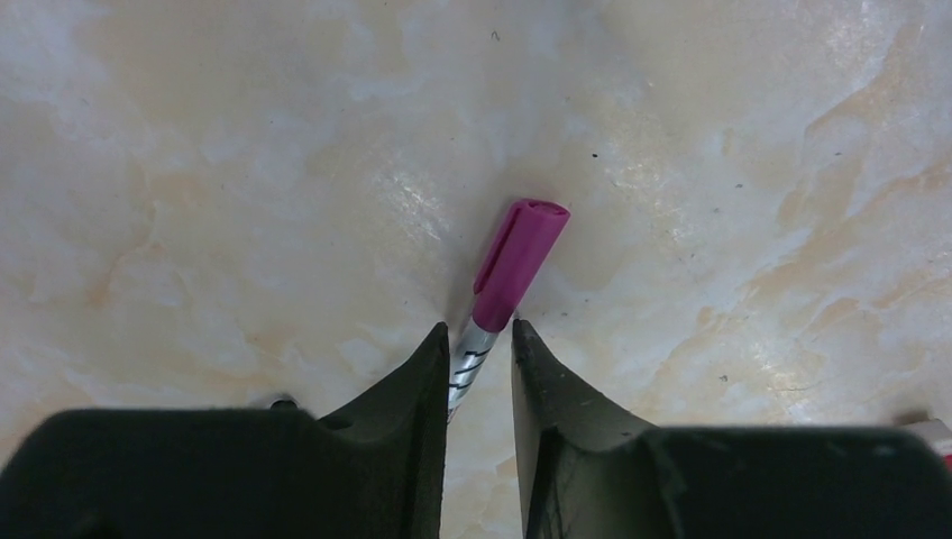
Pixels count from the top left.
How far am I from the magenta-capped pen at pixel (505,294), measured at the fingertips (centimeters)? 1.8 centimeters
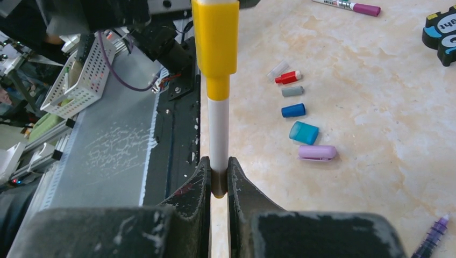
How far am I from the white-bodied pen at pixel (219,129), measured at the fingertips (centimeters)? 4.9 centimeters
